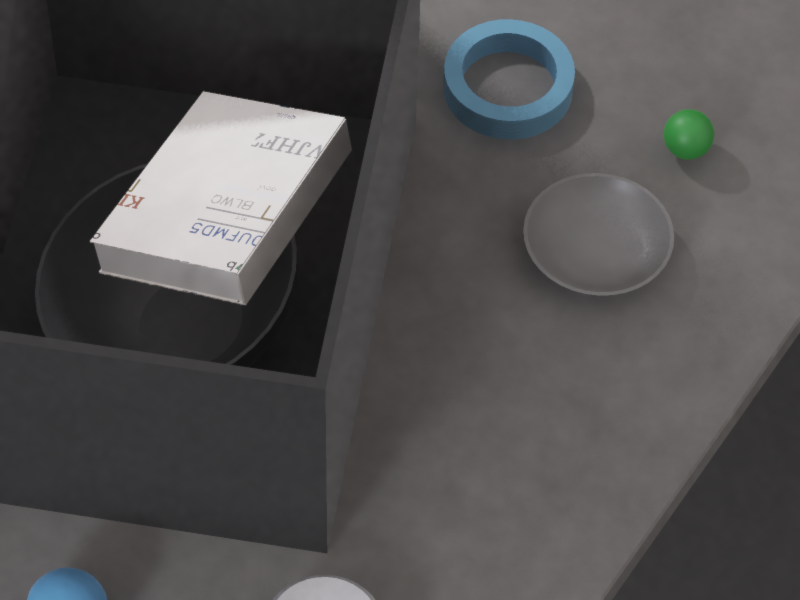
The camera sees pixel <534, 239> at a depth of 2.0 metres.
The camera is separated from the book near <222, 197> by 1.9 metres.
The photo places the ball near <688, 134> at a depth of 2.1 metres.
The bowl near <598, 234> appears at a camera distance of 2.1 metres.
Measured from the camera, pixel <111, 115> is 2.1 metres away.
